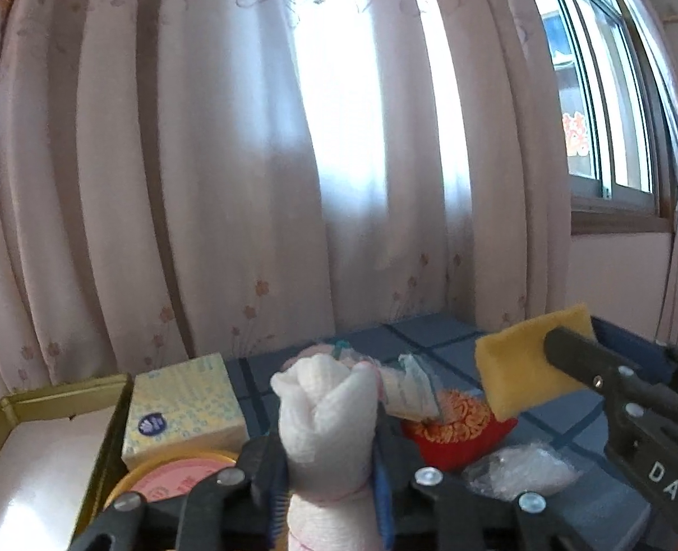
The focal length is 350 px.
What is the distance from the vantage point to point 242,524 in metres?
0.058

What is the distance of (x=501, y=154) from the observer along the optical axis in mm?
380

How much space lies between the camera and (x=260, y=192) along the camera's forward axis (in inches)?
15.32

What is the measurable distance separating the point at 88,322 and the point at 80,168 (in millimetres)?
189

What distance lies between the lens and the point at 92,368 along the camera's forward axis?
35.2 centimetres

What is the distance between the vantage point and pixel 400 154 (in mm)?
444

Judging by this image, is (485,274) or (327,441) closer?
(327,441)

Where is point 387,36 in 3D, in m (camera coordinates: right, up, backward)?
(0.069, 0.339, -0.392)

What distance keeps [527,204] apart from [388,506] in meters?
0.430

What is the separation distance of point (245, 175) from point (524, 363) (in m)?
0.345

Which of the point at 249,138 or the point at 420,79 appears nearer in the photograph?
the point at 249,138

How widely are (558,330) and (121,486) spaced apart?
0.238 m

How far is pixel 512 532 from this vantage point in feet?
0.175

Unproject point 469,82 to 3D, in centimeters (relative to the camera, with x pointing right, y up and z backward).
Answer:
(16.7, 25.6, -37.1)

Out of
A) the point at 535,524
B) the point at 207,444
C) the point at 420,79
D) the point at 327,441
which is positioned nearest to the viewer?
the point at 535,524

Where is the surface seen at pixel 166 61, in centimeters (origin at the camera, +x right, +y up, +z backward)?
(-19.8, 26.5, -31.3)

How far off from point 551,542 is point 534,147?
448 millimetres

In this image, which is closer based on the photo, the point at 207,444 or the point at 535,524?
the point at 535,524

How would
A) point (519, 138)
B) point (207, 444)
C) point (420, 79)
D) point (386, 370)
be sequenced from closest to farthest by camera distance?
point (207, 444)
point (386, 370)
point (519, 138)
point (420, 79)

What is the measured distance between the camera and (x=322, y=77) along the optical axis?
1.332ft

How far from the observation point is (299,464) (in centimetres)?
7.9

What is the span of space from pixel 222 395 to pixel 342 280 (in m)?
0.266

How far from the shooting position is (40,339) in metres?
0.298
